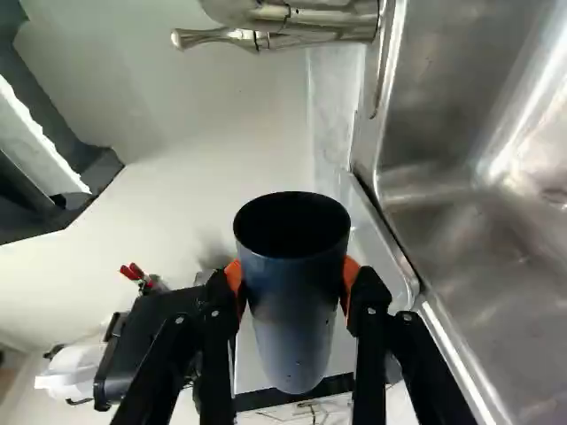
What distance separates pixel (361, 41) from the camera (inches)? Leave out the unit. 11.3
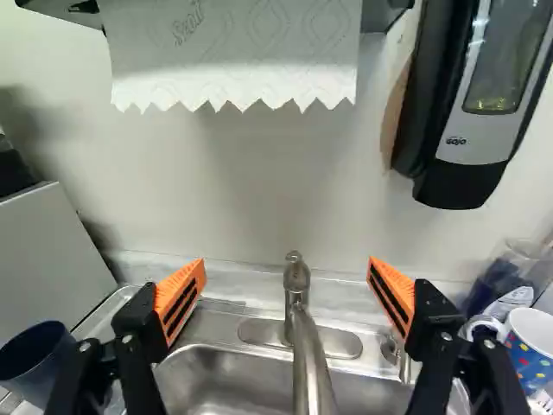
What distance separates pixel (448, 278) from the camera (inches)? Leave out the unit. 16.9
